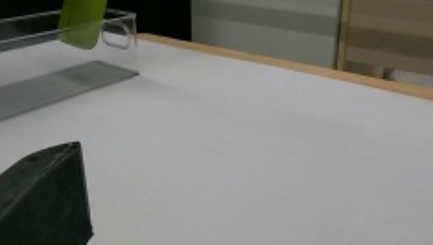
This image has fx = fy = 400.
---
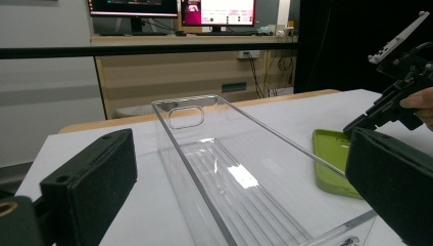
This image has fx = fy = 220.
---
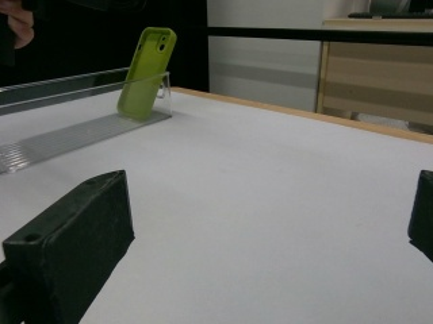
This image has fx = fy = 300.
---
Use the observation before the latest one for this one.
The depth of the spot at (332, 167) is 16.1 cm.
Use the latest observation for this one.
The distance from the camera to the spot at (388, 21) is 117.6 cm.
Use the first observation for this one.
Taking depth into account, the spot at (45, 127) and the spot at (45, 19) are 17.1 cm apart.
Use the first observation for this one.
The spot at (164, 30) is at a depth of 174.3 cm.
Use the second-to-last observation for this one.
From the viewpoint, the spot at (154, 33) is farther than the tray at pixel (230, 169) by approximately 131.6 cm.
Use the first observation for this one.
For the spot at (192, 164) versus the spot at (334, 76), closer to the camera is the spot at (192, 164).
